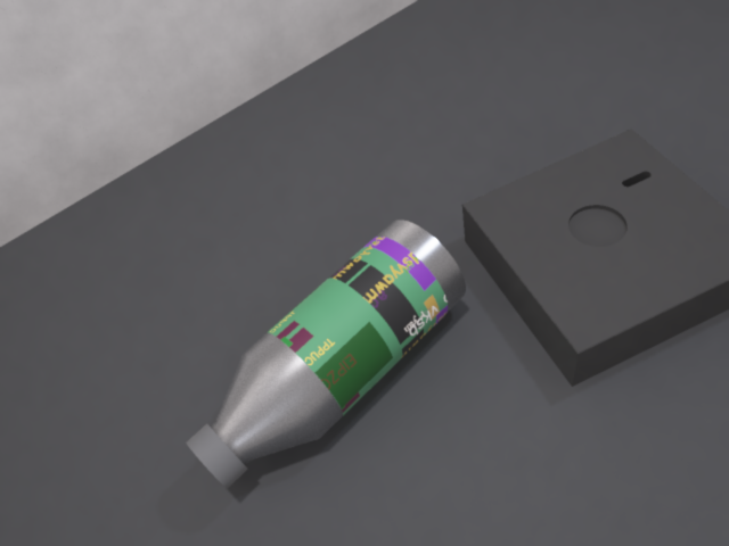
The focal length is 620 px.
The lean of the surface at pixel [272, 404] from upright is 49°.
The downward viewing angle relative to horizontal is 51°.
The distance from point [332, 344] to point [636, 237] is 17.1 centimeters.
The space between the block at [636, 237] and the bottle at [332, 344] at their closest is 2.5 centimeters.
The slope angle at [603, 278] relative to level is 0°.
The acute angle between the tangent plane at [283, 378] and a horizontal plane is 20°.
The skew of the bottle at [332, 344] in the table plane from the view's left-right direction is 44°.
